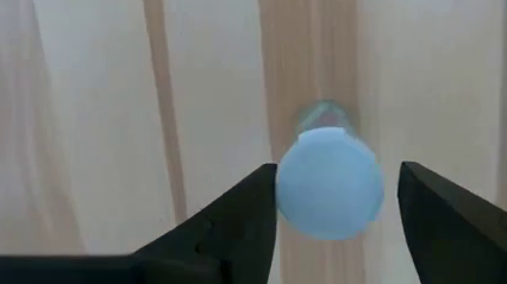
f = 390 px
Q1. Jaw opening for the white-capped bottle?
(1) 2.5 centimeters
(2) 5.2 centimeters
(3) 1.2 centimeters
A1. 1

